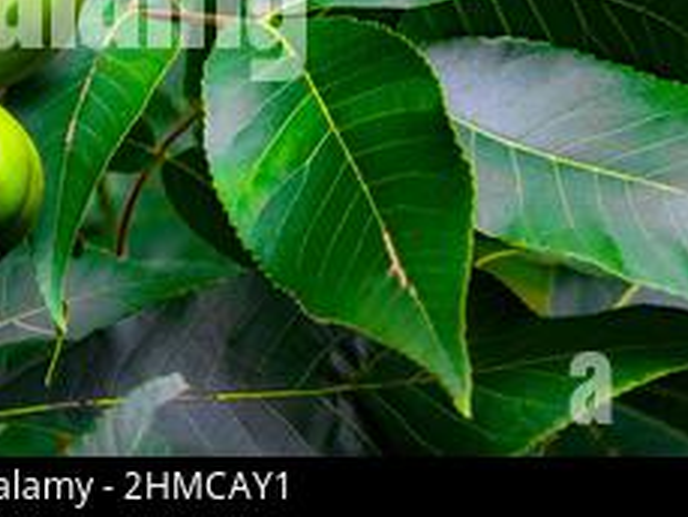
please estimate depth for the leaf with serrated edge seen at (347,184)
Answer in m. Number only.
0.551
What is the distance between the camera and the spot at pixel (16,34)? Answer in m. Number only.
0.583
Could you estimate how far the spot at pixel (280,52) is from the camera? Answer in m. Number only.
0.580
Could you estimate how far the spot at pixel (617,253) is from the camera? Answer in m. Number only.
0.558
